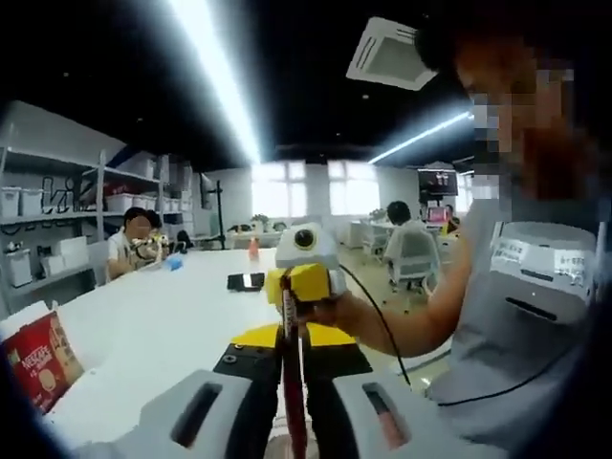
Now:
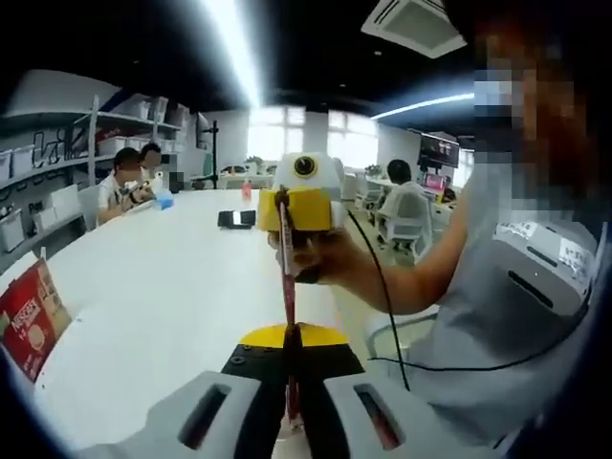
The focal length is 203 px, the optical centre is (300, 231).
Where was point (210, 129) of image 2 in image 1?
[214, 190]
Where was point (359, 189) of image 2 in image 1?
[365, 236]
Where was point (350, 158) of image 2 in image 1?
[353, 205]
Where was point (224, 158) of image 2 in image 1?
[229, 217]
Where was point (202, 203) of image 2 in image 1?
[211, 265]
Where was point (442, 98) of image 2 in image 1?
[433, 130]
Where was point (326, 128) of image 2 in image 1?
[327, 179]
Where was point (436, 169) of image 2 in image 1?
[437, 201]
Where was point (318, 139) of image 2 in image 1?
[321, 190]
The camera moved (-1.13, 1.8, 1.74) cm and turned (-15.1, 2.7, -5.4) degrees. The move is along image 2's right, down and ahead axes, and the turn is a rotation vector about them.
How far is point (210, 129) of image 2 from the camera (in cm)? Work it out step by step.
In image 1: (214, 190)
Lens distortion: too large to triangulate
Depth by eye ≈ 179.9 cm
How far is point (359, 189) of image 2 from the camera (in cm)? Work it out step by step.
In image 1: (365, 236)
Lens distortion: small
Corrected for the turn = (365, 236) rotated by (15.1, -2.7, 5.4) degrees = (358, 188)
Disparity in x = 358 - 359 = -1 px, too small to triangulate
Depth by eye ≈ 452.0 cm
